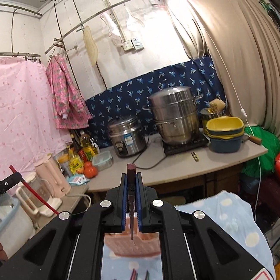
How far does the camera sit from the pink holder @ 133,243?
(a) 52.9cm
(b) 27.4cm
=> b
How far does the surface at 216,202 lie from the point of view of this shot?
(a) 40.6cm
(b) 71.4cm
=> a
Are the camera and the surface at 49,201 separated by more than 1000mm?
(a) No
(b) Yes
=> a
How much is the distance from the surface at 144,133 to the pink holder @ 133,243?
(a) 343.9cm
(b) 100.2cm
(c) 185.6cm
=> b
